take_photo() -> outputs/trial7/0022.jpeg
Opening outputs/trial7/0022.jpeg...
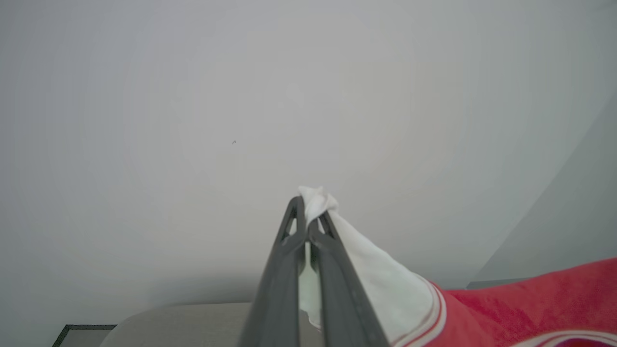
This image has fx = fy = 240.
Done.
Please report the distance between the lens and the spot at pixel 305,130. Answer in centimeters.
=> 41.1 cm
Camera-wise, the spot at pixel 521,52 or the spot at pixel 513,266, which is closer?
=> the spot at pixel 521,52
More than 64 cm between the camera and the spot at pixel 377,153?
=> no
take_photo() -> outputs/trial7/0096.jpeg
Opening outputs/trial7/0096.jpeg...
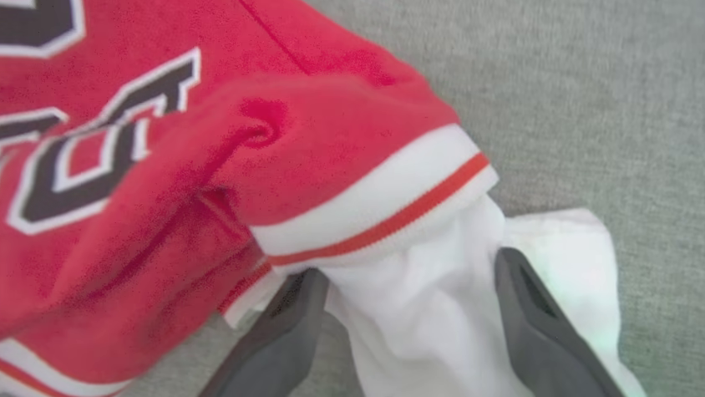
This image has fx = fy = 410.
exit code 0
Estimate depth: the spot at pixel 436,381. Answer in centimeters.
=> 10.0 cm
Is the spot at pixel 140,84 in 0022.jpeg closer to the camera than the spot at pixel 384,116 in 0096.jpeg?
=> no
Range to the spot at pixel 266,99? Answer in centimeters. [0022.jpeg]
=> 38.4 cm
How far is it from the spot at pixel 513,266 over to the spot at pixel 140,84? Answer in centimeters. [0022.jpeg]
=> 94.6 cm
